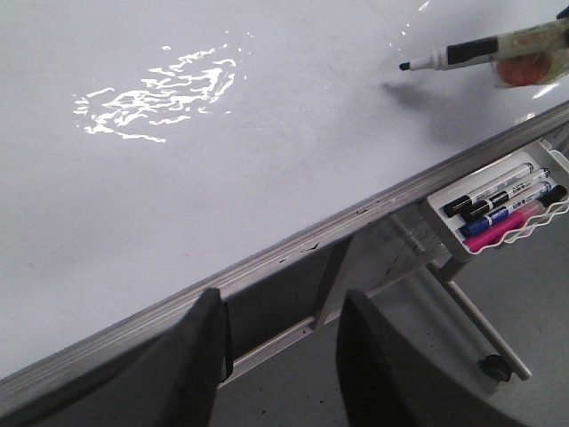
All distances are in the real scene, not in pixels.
The point at (x=9, y=346) and the point at (x=291, y=370) are 92.0 cm apart.
The point at (x=518, y=36) lies at a distance from the point at (x=485, y=22) of about 9.6 cm.
The estimated distance from the point at (x=21, y=205) to the point at (x=66, y=125) is 4.5 cm.
The point at (x=291, y=370) sits 106.9 cm from the camera.
